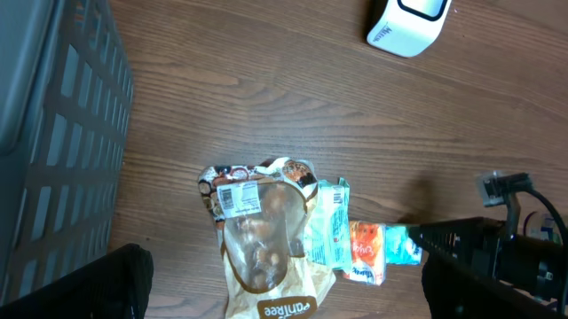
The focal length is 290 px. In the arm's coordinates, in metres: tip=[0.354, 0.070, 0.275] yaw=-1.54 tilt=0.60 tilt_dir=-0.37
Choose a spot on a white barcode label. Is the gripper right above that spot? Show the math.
White barcode label: at (237, 195)
Where the gripper would land: (227, 207)
Offset right in the picture ≈ 0.010 m
Offset up in the picture ≈ 0.015 m
Picture right, in the arm's axes = (cos(yaw), sin(yaw)) = (cos(-1.54), sin(-1.54)) = (0.031, -1.000)
Picture up, in the arm's axes = (-sin(yaw), cos(yaw)) = (1.000, 0.031)
Move = offset right * picture right + offset up * picture up = 0.010 * (0.031, -1.000) + 0.015 * (1.000, 0.031) = (0.015, -0.010) m
New position = tip + move = (0.354, 0.070) + (0.015, -0.010) = (0.369, 0.060) m
Length of the move = sqrt(0.015^2 + (-0.010)^2) = 0.018 m
Lined up (within 0.02 m)? 0.018 < 0.02, so yes
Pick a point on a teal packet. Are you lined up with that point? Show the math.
Teal packet: at (326, 231)
Where the gripper would land: (227, 207)
Offset right in the picture ≈ 0.127 m
Offset up in the picture ≈ -0.032 m
Picture right, in the arm's axes = (cos(yaw), sin(yaw)) = (cos(-1.54), sin(-1.54)) = (0.031, -1.000)
Picture up, in the arm's axes = (-sin(yaw), cos(yaw)) = (1.000, 0.031)
Move = offset right * picture right + offset up * picture up = 0.127 * (0.031, -1.000) + (-0.032) * (1.000, 0.031) = (-0.028, -0.128) m
New position = tip + move = (0.354, 0.070) + (-0.028, -0.128) = (0.326, -0.058) m
Length of the move = sqrt((-0.028)^2 + (-0.128)^2) = 0.131 m
Lined up (within 0.02 m)? 0.131 >= 0.02, so no
